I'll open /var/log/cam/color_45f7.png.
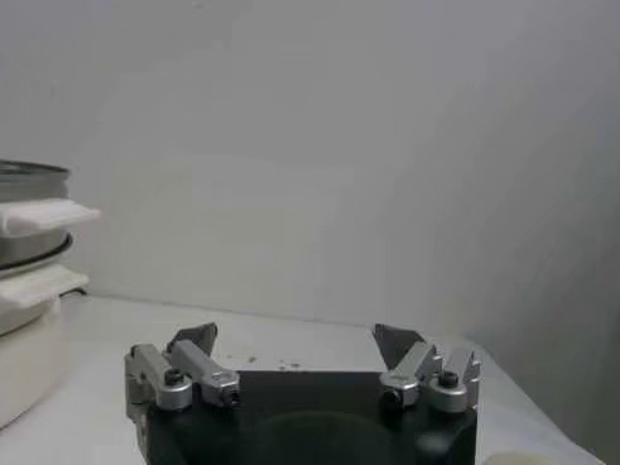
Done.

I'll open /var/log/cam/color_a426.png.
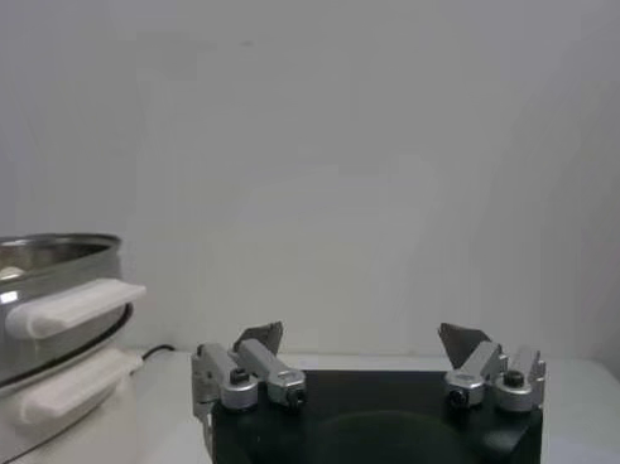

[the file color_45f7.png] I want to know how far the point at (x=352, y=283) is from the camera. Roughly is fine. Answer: 66 cm.
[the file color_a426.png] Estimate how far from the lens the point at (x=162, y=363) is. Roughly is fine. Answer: 64 cm.
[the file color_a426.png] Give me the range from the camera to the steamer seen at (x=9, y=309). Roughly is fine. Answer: 29 cm.
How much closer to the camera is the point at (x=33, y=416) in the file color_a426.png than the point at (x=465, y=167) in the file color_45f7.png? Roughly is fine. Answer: 34 cm.
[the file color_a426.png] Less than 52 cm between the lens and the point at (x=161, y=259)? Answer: No.
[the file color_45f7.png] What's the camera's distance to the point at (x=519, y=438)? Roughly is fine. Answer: 45 cm.
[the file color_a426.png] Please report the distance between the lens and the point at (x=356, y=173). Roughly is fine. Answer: 58 cm.
